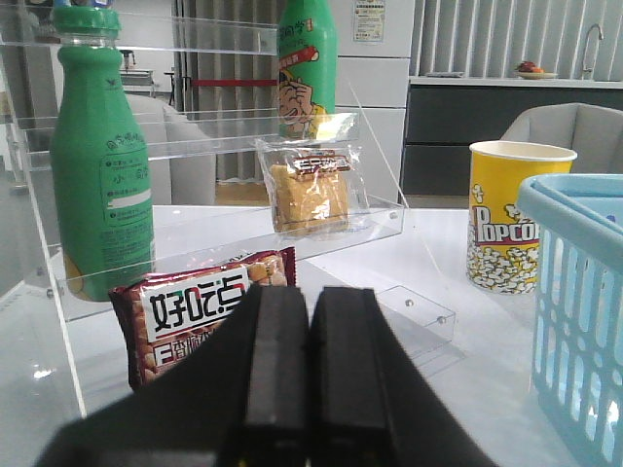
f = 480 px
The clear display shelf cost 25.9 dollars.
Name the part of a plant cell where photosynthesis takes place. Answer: Photosynthesis takes place in the chloroplasts.
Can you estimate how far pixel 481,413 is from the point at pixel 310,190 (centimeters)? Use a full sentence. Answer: The vector from the point at pixel 310,190 to pixel 481,413 has a length of 24.5 cm.
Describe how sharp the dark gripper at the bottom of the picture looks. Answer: Blurry and out of focus.
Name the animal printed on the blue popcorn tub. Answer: The popcorn tub is yellow, not blue.
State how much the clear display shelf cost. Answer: The clear display shelf cost 25.9 dollars.
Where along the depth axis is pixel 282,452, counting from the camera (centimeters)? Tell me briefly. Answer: Pixel 282,452 sits 6.9 cm from the camera.
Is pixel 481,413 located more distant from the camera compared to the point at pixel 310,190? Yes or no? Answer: No
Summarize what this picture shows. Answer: A dark gripper faces a clear tiered shelf holding green bottles and snack packets, with a yellow popcorn tub and a light blue basket to the right on a white table.
